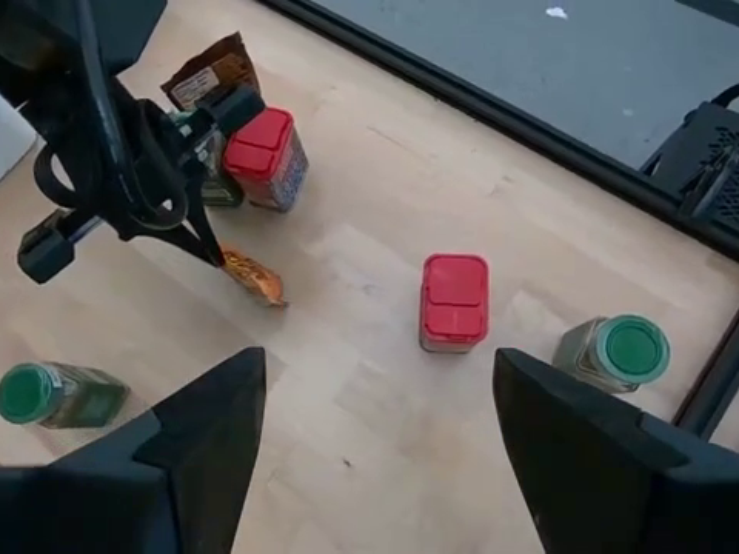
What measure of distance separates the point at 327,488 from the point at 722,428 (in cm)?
32.0

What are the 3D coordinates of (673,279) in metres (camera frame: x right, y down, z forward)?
(0.260, 0.002, 0.446)

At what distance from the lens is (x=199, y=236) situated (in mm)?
345

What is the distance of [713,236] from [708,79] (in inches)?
51.25

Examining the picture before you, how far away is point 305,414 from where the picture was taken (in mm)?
435

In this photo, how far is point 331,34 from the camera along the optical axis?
0.525 m

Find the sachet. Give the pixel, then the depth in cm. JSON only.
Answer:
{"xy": [248, 276], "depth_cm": 41.6}

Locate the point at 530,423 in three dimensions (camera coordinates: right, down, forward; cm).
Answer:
(2.8, 2.6, 9.0)

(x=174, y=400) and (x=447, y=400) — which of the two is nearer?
(x=174, y=400)

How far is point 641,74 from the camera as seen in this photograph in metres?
1.456

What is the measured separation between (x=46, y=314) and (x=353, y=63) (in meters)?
0.406

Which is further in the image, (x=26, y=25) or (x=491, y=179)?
(x=491, y=179)

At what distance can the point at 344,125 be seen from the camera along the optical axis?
0.506 meters

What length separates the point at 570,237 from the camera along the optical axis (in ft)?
1.516

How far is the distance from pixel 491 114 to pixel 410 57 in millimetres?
102

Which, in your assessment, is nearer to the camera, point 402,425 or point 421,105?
point 402,425

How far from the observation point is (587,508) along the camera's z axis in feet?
0.245

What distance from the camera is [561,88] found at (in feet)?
4.774
